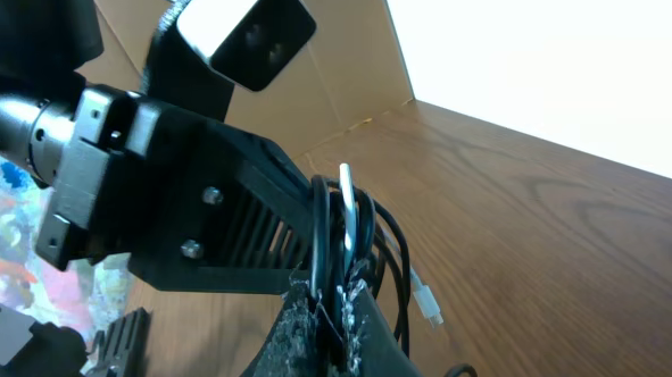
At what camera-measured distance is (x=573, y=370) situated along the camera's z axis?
32.9cm

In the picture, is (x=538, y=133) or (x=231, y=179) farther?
(x=538, y=133)

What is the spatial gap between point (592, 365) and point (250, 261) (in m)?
0.341

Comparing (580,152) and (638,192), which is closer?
(638,192)

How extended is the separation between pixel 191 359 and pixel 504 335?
1.304 feet

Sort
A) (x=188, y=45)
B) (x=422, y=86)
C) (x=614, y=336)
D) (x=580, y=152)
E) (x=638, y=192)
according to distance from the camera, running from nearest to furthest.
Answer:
(x=188, y=45), (x=614, y=336), (x=638, y=192), (x=580, y=152), (x=422, y=86)

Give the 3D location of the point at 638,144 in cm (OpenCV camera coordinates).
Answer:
(38.8, -5.6, 48.3)

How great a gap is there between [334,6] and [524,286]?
729 millimetres

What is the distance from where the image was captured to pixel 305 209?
12.9cm

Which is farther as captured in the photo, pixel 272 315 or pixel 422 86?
pixel 422 86

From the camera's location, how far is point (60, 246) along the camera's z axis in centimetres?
11.5

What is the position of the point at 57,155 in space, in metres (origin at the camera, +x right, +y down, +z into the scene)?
(-0.117, -0.014, 0.150)

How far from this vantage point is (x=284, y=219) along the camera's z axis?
0.130 meters

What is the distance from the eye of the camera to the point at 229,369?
1.521 feet

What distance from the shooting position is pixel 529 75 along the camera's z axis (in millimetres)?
595

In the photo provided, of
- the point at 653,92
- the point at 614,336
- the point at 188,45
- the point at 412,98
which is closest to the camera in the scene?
the point at 188,45

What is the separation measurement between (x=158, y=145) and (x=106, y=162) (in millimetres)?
16

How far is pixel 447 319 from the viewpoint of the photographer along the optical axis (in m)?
0.415

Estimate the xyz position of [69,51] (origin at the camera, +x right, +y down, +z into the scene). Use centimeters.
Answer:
(-11.8, -6.1, 15.7)

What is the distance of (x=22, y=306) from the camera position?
0.887m

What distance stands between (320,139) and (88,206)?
879 millimetres

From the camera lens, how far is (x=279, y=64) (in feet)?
0.516

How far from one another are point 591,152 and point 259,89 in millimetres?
572
